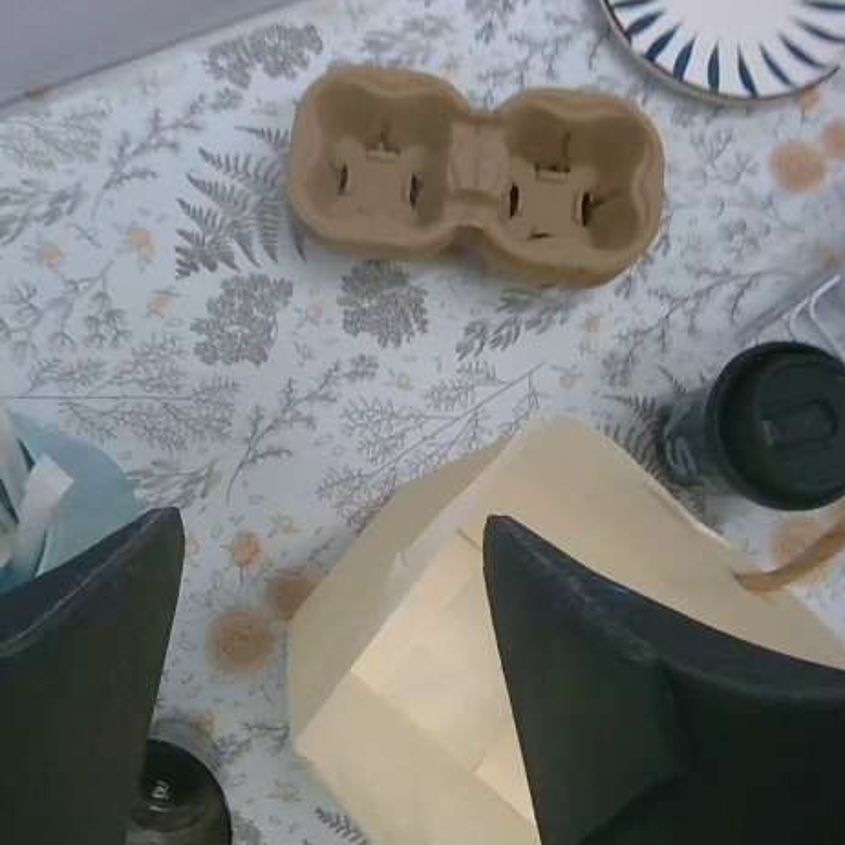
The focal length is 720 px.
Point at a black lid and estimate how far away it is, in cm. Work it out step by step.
Location: (796, 427)
Endpoints: (792, 344), (792, 509)
Size in pixels = 509 - 344 = 165 px
True size ≈ 8.6 cm
Distance from the camera = focal length × true size / size in pixels = 720 × 8.6 / 165 = 37.5 cm
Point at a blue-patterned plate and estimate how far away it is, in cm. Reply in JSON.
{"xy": [723, 46], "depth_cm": 49.5}
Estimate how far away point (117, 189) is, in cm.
46.4
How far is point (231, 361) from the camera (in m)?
0.46
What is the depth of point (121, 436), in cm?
44.4
